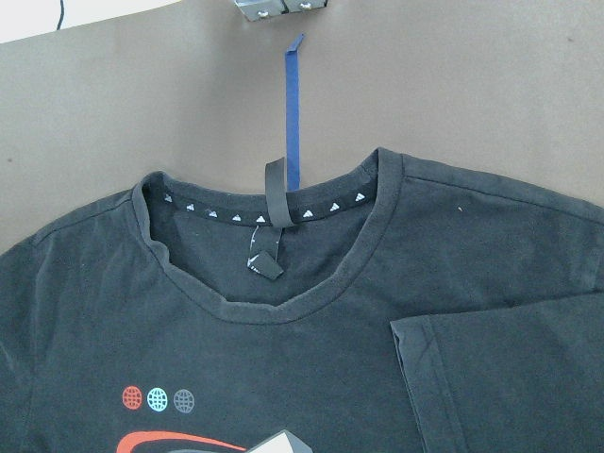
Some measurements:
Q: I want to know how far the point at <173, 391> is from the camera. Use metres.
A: Around 0.332 metres.
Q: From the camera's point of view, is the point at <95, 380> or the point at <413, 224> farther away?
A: The point at <95, 380>.
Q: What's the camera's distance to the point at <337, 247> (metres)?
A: Around 0.305 metres.
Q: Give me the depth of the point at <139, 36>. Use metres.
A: Around 0.369 metres.
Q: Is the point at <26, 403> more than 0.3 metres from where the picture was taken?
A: Yes.
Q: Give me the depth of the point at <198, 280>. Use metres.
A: Around 0.330 metres.
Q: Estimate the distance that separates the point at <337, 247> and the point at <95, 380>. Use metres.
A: Around 0.225 metres.
